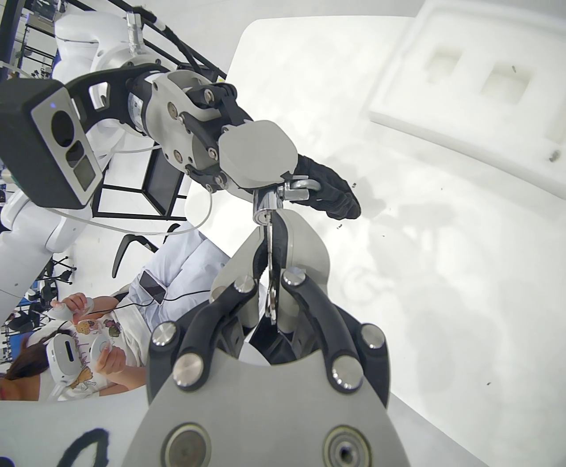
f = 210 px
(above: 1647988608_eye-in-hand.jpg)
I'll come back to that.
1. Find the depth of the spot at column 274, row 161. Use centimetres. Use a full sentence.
Relative to the camera, the spot at column 274, row 161 sits at a depth of 14.2 centimetres.
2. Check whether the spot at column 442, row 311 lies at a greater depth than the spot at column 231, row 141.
Yes
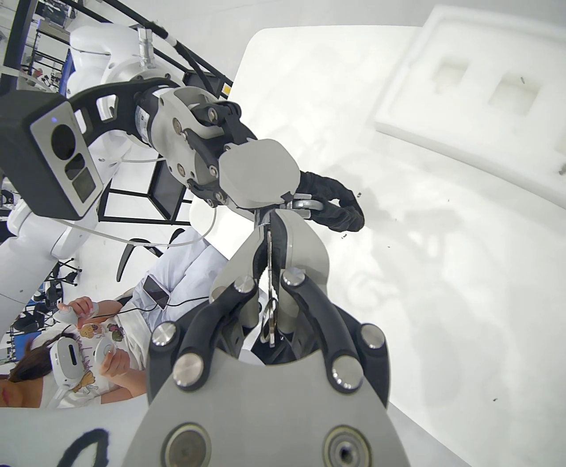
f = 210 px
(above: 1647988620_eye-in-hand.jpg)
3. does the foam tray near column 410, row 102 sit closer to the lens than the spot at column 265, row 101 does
Yes
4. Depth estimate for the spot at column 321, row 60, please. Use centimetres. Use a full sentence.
The spot at column 321, row 60 sits 44.0 centimetres from the camera.
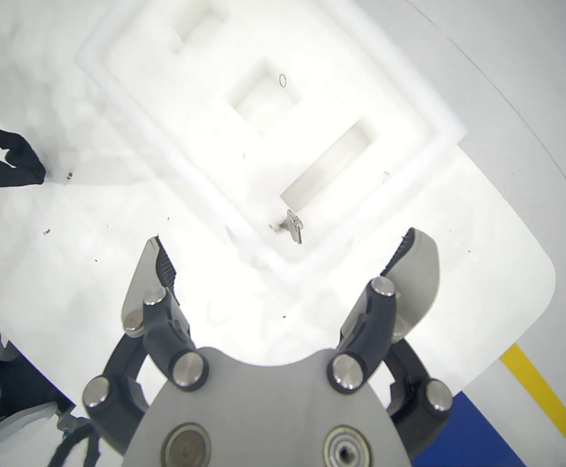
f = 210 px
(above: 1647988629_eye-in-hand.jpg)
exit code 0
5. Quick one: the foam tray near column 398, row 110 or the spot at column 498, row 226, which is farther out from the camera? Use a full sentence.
In terms of distance to the camera, between the spot at column 498, row 226 and the foam tray near column 398, row 110 the larger belongs to the spot at column 498, row 226.
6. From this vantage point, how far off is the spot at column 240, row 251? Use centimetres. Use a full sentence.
The scene depth at the spot at column 240, row 251 is 23.5 centimetres.
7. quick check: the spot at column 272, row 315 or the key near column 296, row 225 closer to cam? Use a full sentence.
Of the spot at column 272, row 315 and the key near column 296, row 225, the shallower in depth is the key near column 296, row 225.
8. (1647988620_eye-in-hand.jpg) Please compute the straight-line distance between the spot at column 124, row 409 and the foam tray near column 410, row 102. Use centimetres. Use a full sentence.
The Euclidean distance from the spot at column 124, row 409 to the foam tray near column 410, row 102 measures 65.5 centimetres.
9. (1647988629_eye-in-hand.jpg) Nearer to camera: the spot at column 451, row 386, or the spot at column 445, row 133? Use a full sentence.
Comparing the spot at column 451, row 386 with the spot at column 445, row 133, the nearer to the camera is the spot at column 445, row 133.
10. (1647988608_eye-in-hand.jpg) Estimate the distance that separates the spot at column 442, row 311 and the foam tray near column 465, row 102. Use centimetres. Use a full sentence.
In the real scene, the spot at column 442, row 311 and the foam tray near column 465, row 102 are separated by 31.5 centimetres, point to point.
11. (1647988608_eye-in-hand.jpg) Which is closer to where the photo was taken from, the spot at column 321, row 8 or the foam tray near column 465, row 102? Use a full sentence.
The nearer to the camera, of the spot at column 321, row 8 and the foam tray near column 465, row 102, is the foam tray near column 465, row 102.
